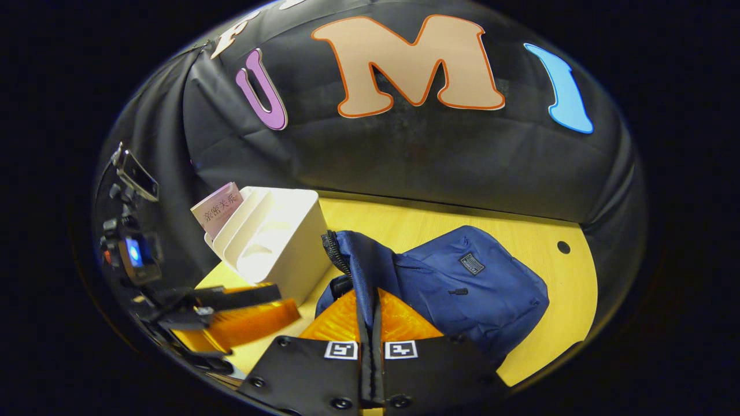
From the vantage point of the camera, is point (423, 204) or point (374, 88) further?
point (423, 204)

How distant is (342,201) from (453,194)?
0.369 m

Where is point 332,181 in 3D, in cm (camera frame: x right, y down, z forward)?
(-12.5, -12.1, 59.0)

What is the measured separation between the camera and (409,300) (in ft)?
0.956

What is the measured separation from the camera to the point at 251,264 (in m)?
0.286

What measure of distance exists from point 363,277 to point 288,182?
2.106ft

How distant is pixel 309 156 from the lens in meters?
0.521

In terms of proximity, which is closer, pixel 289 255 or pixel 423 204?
pixel 289 255

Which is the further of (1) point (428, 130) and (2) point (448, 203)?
(2) point (448, 203)

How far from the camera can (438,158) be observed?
41.1 cm

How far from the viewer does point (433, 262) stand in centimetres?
35.5

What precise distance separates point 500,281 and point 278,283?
0.421 meters

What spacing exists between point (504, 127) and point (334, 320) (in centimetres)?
45.6

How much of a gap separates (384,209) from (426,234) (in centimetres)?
17.0

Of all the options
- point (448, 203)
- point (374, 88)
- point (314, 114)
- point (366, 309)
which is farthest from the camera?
point (448, 203)

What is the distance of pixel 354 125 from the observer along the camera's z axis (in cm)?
40.1

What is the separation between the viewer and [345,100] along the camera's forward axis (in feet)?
1.131

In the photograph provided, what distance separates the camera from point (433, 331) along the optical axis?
3.05 inches

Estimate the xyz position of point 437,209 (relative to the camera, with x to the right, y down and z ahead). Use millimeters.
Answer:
(206, -15, 549)

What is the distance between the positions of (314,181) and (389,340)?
2.016 feet

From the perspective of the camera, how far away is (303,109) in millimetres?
387

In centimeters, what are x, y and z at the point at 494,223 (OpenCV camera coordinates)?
(36.6, 3.2, 46.5)

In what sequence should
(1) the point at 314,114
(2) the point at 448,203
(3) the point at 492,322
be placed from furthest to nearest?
(2) the point at 448,203 > (1) the point at 314,114 > (3) the point at 492,322
